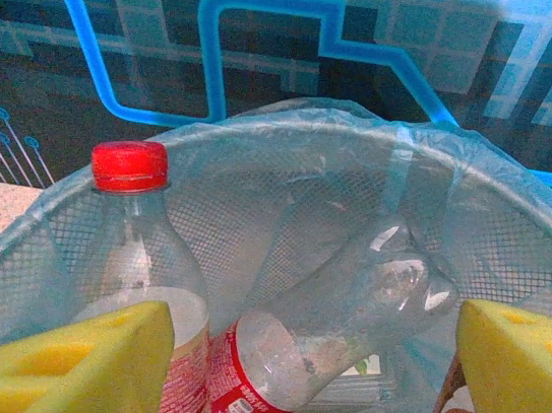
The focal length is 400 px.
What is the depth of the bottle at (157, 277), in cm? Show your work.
Physical size ≈ 4.9 cm
Endpoints: (83, 277), (202, 277)
Size in pixels = 202 − 83 = 119 px
Distance = focal length × physical size / size in pixels = 400 × 4.9 / 119 = 16.5 cm
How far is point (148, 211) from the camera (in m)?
0.17
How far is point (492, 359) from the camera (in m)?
0.08
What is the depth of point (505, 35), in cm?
30.0
